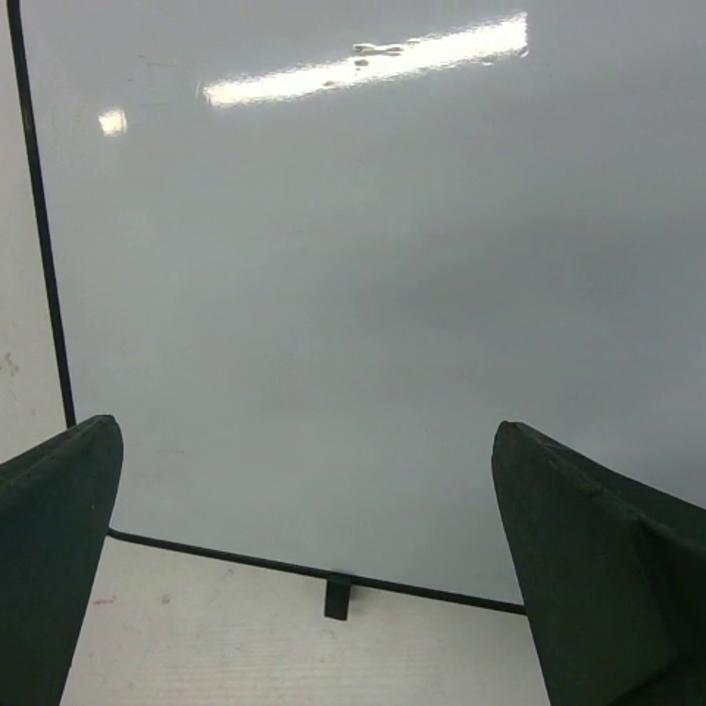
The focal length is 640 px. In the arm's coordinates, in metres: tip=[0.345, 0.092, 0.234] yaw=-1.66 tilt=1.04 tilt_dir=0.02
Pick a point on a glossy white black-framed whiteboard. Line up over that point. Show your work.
Glossy white black-framed whiteboard: pixel (433, 219)
Going straight down, the gripper lands at: (371, 441)
Error right in the picture: about 0.032 m
Error up in the picture: about 0.090 m
Picture right, in the arm's axes = (cos(yaw), sin(yaw)) = (cos(-1.66), sin(-1.66)) = (-0.089, -0.996)
Picture up, in the arm's axes = (-sin(yaw), cos(yaw)) = (0.996, -0.089)
Move = error right * picture right + error up * picture up = 0.032 * (-0.089, -0.996) + 0.090 * (0.996, -0.089) = (0.087, -0.040) m
New position = tip + move = (0.345, 0.092) + (0.087, -0.040) = (0.432, 0.052) m
Length of the move = sqrt(0.087^2 + (-0.040)^2) = 0.096 m
Lined up already (within 0.02 m)? 0.096 >= 0.02, so no
